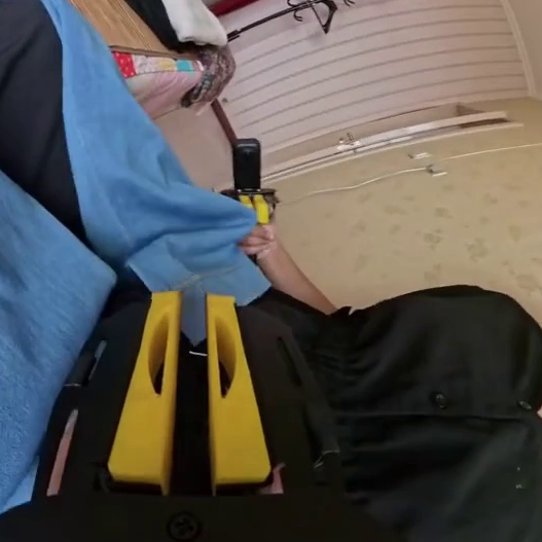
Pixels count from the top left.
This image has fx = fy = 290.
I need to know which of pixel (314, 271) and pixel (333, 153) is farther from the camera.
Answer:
Pixel (333, 153)
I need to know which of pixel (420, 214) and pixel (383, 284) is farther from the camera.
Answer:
Pixel (420, 214)
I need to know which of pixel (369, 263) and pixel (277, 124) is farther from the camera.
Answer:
Pixel (277, 124)
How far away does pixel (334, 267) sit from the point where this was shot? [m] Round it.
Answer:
1.4 m
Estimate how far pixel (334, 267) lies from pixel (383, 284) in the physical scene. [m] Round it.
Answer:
0.3 m
